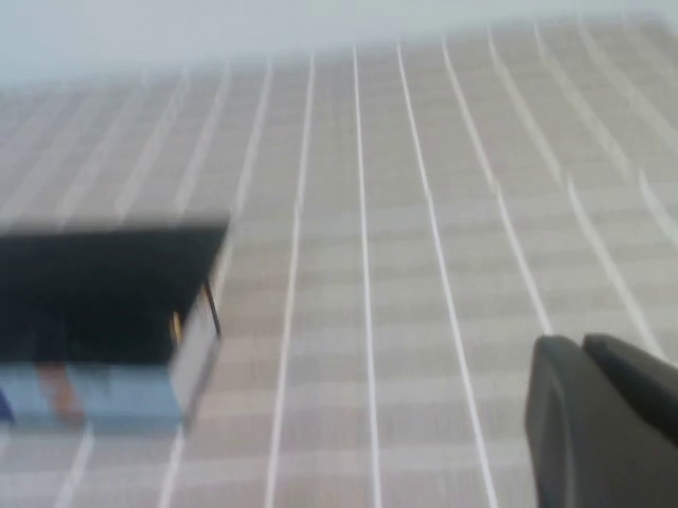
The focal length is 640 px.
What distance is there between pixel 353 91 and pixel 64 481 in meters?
0.483

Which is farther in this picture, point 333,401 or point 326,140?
point 326,140

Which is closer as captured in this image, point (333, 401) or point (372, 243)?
point (333, 401)

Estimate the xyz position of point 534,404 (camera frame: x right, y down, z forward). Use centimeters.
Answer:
(3.6, 2.5, 11.7)

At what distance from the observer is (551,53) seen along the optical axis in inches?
27.18

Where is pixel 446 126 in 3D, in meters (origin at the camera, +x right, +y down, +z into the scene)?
(0.099, -0.128, 0.581)

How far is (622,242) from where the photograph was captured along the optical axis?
41.5 cm

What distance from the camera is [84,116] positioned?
69.7 centimetres

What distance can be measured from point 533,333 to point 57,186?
1.396ft

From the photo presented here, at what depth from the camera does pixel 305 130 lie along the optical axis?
0.607 m

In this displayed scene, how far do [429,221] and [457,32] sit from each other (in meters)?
0.379

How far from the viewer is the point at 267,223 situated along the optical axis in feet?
1.574

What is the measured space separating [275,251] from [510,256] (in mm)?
158

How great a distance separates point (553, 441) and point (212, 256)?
0.973 ft

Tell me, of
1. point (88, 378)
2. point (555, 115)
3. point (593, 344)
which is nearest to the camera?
point (593, 344)

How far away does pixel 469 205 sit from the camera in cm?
47.0

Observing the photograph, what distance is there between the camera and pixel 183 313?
34.0 cm

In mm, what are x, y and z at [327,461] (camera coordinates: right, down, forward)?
(-4, 91, 303)

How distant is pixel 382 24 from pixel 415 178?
1.006 ft

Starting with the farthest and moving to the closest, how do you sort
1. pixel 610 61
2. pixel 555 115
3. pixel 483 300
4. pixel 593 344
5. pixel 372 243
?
pixel 610 61
pixel 555 115
pixel 372 243
pixel 483 300
pixel 593 344

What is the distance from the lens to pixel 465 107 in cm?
60.8

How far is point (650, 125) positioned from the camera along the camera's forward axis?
1.772 feet
